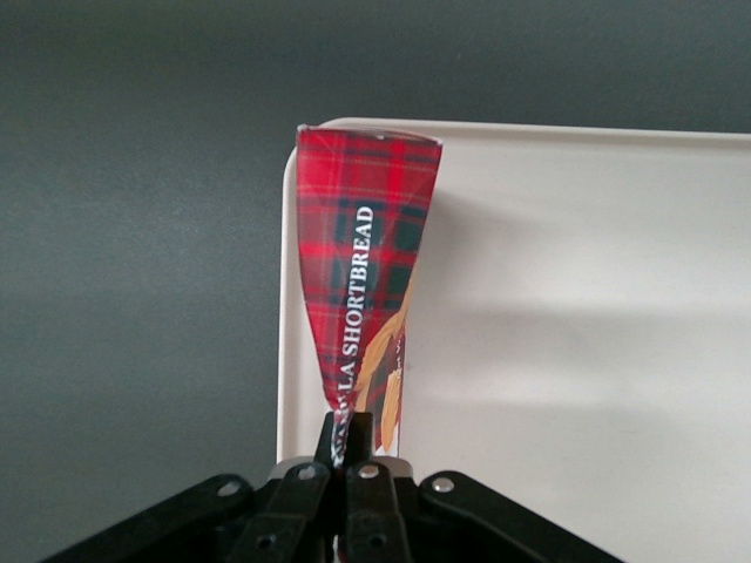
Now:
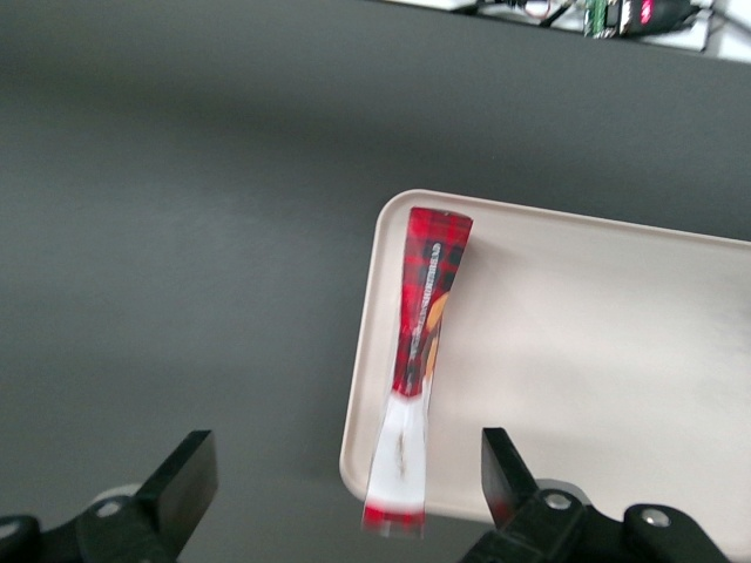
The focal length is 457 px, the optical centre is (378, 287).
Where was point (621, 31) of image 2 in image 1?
out of view
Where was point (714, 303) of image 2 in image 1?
out of view
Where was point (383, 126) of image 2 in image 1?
[281, 24]
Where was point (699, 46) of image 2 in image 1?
out of view
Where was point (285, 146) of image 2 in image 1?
[131, 75]
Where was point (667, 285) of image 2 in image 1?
out of view
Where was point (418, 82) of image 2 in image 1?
out of view
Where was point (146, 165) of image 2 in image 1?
out of view
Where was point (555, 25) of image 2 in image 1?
out of view
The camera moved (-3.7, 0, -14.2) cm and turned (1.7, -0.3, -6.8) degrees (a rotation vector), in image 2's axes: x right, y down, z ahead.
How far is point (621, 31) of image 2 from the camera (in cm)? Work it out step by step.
In image 1: out of view, so can't triangulate
Estimated depth ≈ 37.9 cm
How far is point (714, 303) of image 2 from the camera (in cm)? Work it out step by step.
In image 1: out of view, so can't triangulate
Estimated depth ≈ 38.3 cm
